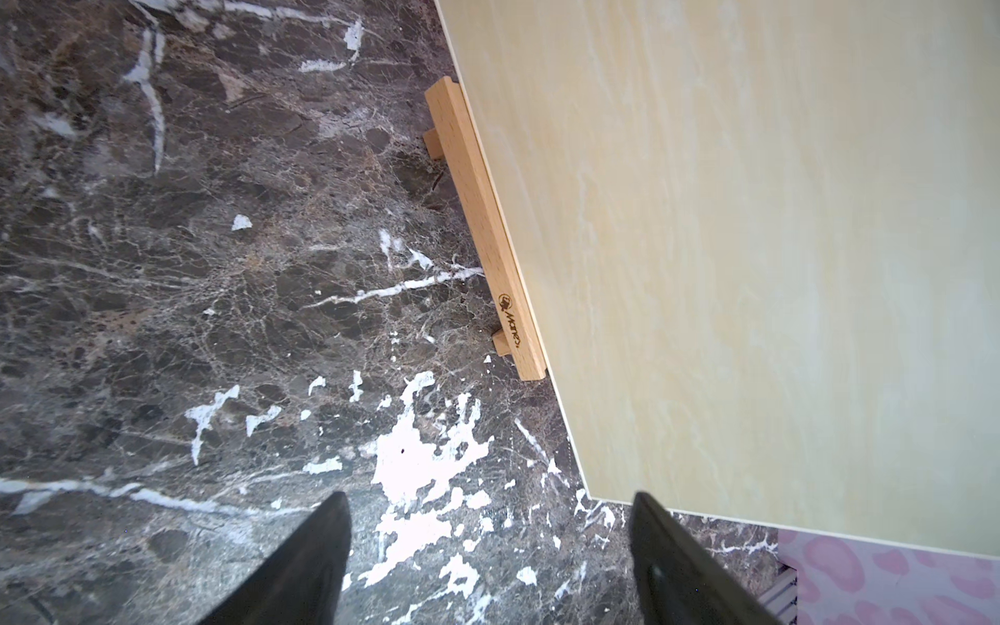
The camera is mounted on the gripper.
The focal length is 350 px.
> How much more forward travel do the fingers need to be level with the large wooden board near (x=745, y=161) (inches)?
About 4.0 inches, forward only.
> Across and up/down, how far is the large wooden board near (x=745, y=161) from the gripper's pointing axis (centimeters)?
Go 11.2 centimeters right and 7.4 centimeters up.
